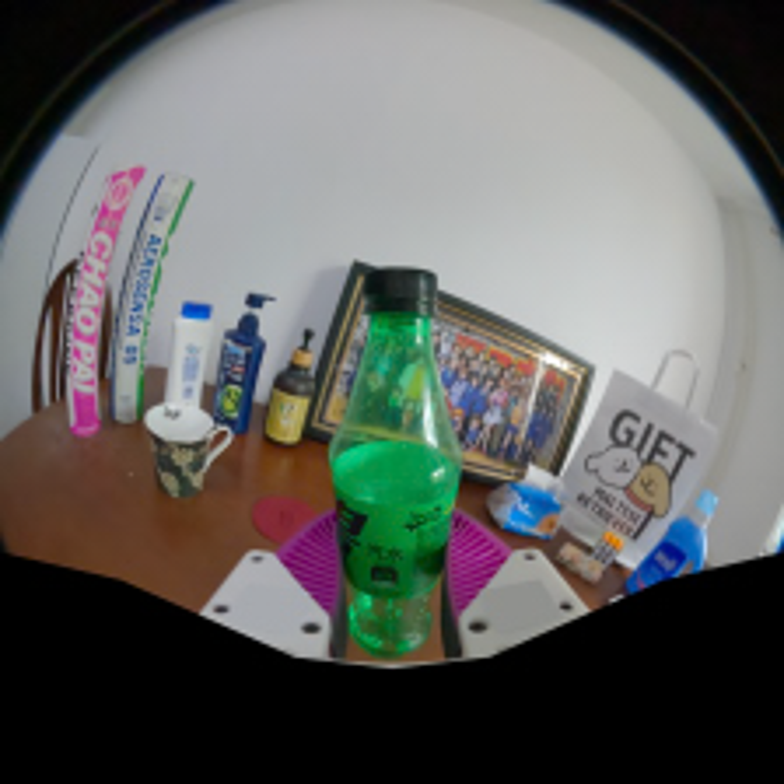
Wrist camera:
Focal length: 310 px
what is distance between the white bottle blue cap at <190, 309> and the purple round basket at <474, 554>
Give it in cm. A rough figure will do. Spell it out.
forty-nine centimetres

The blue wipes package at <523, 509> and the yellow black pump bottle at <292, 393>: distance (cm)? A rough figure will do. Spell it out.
forty-five centimetres

